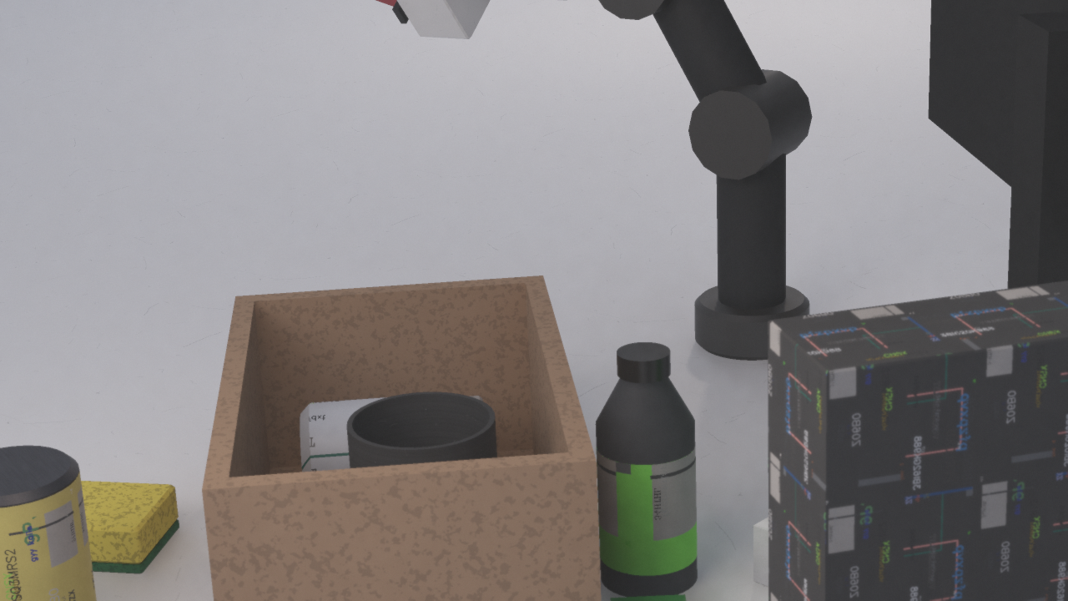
**Question:** In this picture, how far from the camera is the bottle at (647, 479)? A rough figure will do.
**Answer:** 1.1m

**Question:** how far away is the point at (607, 123) from the camera in this shot
A rough figure will do.
**Answer:** 2.1m

**Question:** What distance separates the point at (91, 42) from the camera? A rough figure will do.
**Answer:** 2.7m

**Question:** Estimate depth: the point at (259, 296). A rough figure will do.
**Answer:** 1.3m

